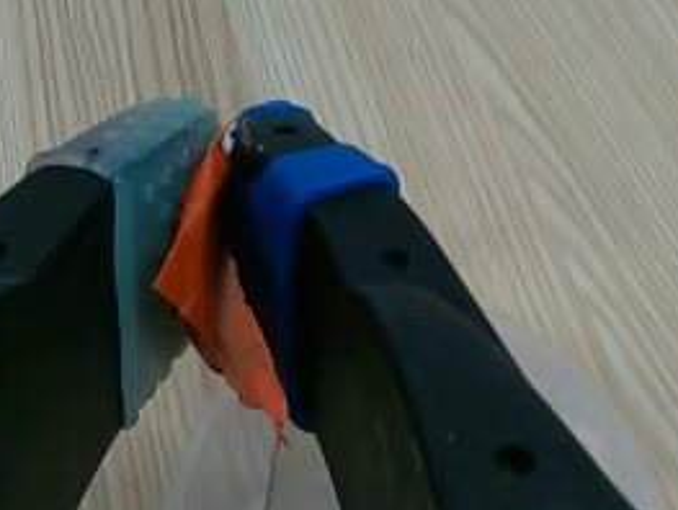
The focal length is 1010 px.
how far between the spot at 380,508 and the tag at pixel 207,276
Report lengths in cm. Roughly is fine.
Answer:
about 5 centimetres
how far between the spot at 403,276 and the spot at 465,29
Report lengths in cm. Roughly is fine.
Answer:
about 28 centimetres
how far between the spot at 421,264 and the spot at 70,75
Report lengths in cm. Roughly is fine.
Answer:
about 30 centimetres
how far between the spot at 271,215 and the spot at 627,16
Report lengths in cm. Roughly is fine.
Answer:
about 28 centimetres
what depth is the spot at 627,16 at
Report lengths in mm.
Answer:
about 354 millimetres
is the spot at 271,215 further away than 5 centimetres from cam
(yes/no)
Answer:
yes
